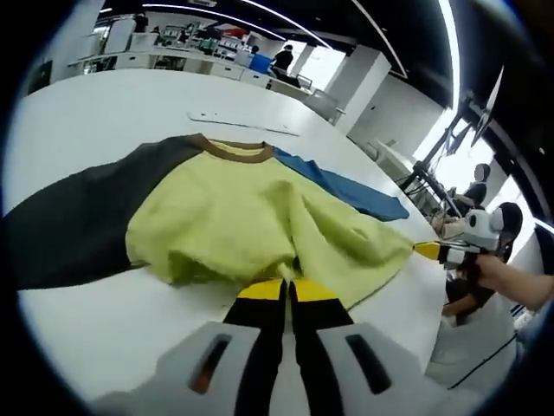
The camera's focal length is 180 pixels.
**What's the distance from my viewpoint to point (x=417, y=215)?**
54.4 centimeters

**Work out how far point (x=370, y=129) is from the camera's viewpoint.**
417.4 centimeters

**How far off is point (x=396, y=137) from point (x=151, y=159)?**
491.4 centimeters

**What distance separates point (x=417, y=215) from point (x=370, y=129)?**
451.0 centimeters

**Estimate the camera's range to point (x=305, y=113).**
77.8 centimeters

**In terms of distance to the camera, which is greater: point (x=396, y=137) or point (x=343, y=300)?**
point (x=396, y=137)

